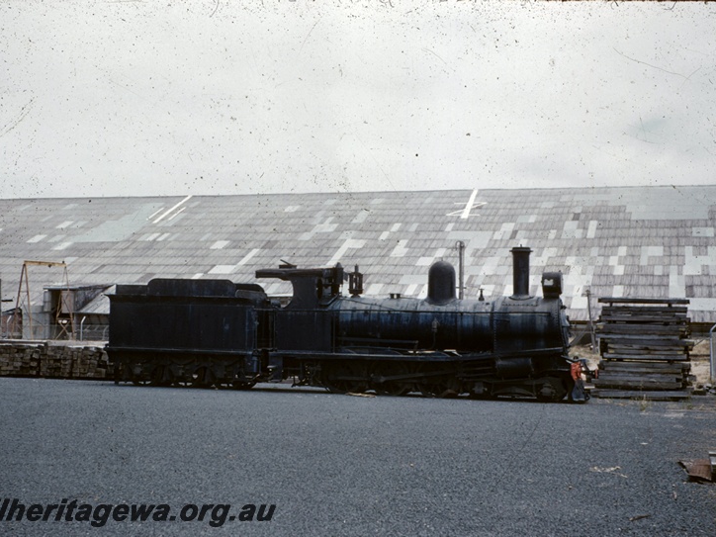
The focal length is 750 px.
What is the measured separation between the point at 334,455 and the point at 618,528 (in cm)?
381

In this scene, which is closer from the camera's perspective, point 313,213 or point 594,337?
point 594,337

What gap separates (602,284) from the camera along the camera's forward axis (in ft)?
122

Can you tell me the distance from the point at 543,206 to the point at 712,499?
130ft

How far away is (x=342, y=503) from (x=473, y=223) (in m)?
38.7

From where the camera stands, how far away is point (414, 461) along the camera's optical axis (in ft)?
29.9

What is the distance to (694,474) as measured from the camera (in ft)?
28.0

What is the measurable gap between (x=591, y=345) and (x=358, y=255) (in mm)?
14529

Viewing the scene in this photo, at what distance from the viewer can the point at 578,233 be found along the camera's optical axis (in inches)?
1648

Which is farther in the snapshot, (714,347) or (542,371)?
(714,347)

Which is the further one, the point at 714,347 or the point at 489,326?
the point at 714,347

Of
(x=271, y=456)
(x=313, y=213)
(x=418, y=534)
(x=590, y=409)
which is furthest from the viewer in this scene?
(x=313, y=213)

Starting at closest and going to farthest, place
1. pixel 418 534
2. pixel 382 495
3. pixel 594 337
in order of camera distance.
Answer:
pixel 418 534 → pixel 382 495 → pixel 594 337

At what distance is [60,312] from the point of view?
39.6 metres

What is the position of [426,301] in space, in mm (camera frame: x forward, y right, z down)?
(19145, 1740, 826)

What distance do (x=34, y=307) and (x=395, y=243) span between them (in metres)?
20.2

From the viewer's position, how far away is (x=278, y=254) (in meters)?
43.9

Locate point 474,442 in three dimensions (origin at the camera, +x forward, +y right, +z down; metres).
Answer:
(10.55, 1.62, 2.43)

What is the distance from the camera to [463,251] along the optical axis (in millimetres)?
41519

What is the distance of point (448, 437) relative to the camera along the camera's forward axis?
10.9 metres

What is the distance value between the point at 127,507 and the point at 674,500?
17.3 feet

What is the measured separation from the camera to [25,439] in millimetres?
10176

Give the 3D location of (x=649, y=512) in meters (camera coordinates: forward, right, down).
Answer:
(7.04, 2.70, 2.26)
